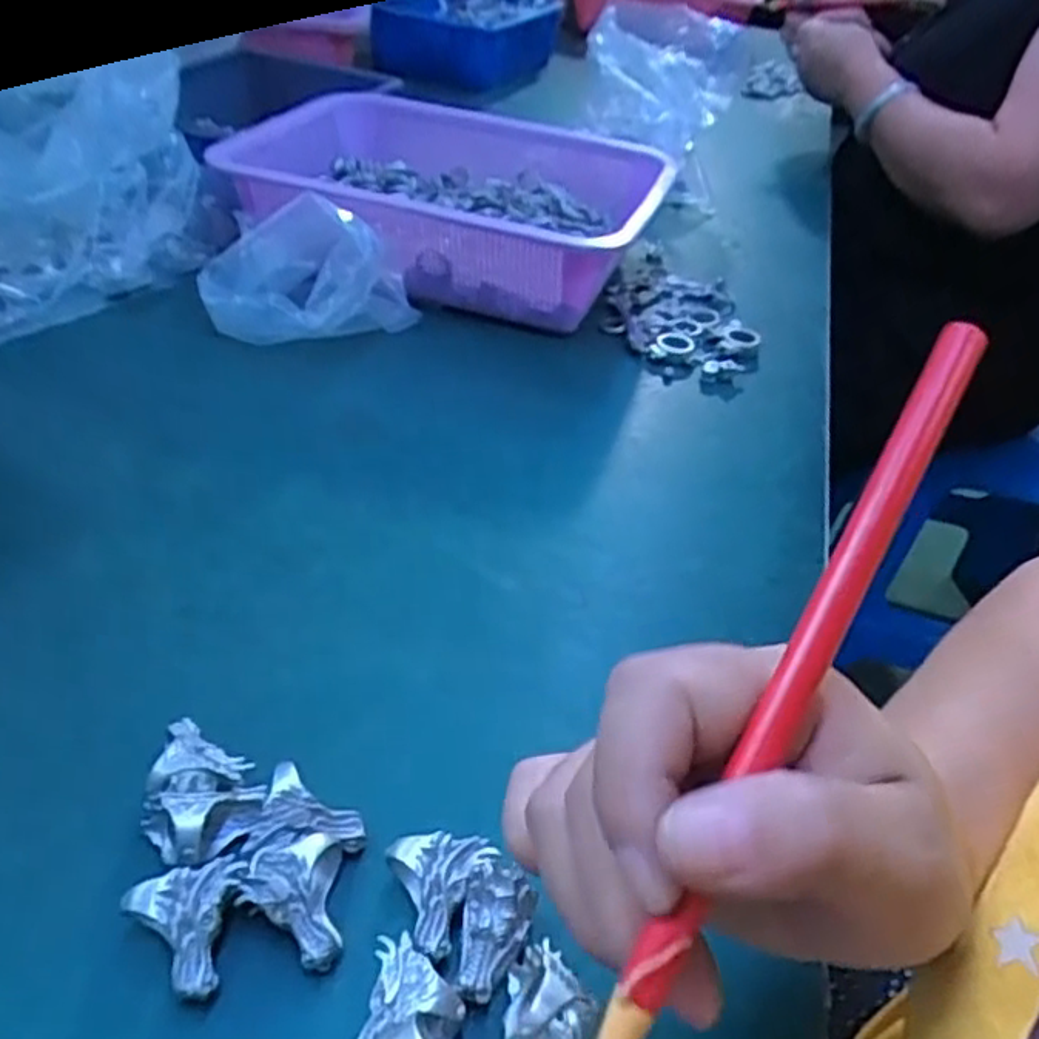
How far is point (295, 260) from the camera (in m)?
0.537
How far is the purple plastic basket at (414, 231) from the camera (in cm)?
63.1
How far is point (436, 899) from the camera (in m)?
0.271
